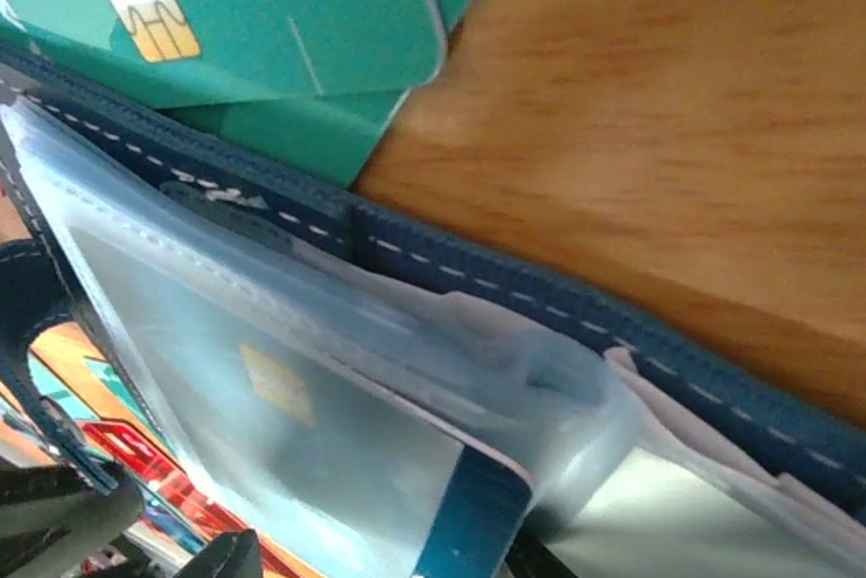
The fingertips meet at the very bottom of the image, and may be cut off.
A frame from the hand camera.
### Work out how the tool tip must move in its own frame to touch the teal card @ (323, 137). Report lengths in m. A rough figure will do.
It needs 0.00 m to the left, 0.06 m up and 0.01 m back.

### What offset, measured in the gripper's frame, separates the fingertips from the thin credit card @ (173, 25), in m? A rough figure will do.
Should be 0.02 m to the left, 0.07 m up and 0.01 m back.

